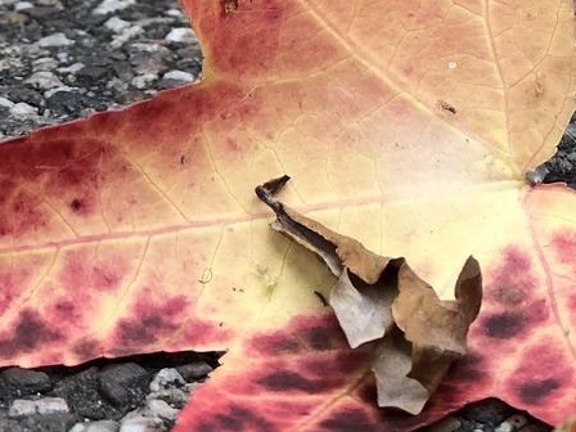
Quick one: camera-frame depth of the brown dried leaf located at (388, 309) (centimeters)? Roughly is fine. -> 28 centimeters from the camera.
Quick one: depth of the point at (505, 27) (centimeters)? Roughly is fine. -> 29 centimeters from the camera.
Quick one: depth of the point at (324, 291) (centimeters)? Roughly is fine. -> 28 centimeters from the camera.
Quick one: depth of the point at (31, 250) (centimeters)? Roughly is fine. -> 27 centimeters from the camera.
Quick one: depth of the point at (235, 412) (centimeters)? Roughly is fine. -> 26 centimeters from the camera.
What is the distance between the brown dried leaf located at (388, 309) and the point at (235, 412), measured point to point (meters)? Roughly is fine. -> ~0.02 meters
